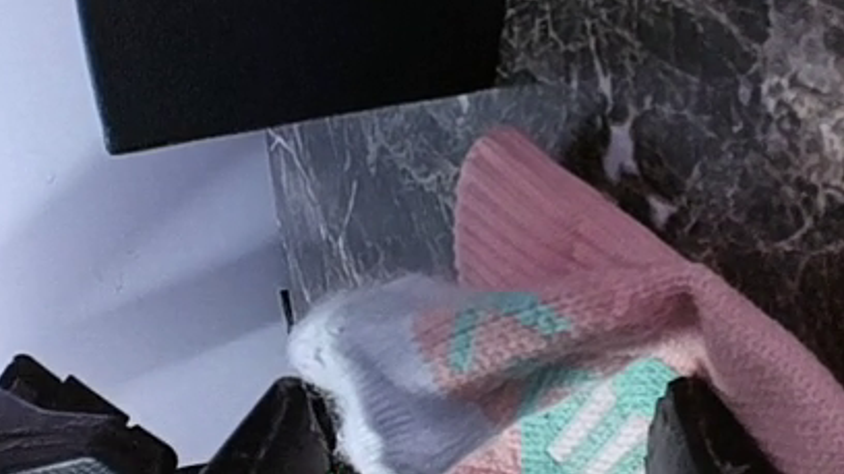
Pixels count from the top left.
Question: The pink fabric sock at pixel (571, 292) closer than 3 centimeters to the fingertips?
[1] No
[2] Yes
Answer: [2] Yes

